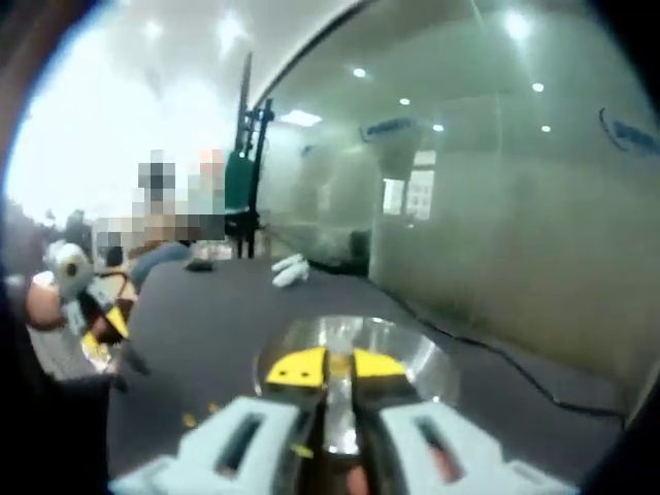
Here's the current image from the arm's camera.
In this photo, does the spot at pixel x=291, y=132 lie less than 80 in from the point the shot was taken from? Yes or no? yes
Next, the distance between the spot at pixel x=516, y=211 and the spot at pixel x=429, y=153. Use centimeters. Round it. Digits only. 29
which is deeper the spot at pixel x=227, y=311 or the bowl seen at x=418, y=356 spot at pixel x=227, y=311
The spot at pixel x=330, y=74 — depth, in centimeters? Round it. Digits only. 92
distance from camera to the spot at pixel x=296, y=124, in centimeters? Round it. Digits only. 125
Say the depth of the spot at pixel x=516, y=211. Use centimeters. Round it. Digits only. 35
